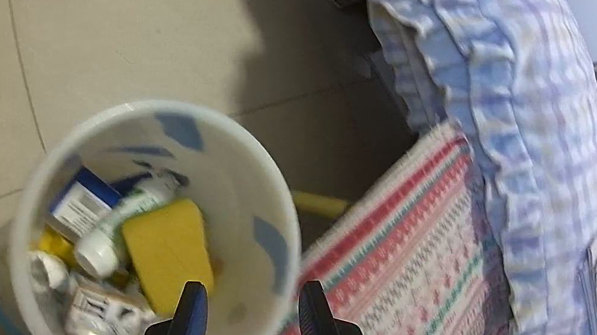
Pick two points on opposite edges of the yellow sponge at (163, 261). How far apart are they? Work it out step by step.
Actual span ≈ 5.8 cm
Endpoints: (136, 272), (205, 245)
Span in pixels = √((205 - 136)² + (272 - 245)²) = 74 px
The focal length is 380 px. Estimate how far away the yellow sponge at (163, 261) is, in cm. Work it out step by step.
Distance from the camera = focal length · actual span / span in pixels = 380 · 5.8 / 74 = 29.8 cm
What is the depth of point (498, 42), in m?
0.327
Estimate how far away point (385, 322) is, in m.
0.298
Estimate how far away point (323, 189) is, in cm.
70.6
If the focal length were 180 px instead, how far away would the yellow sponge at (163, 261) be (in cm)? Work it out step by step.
Distance from the camera = focal length · actual span / span in pixels = 180 · 5.8 / 74 = 14.1 cm
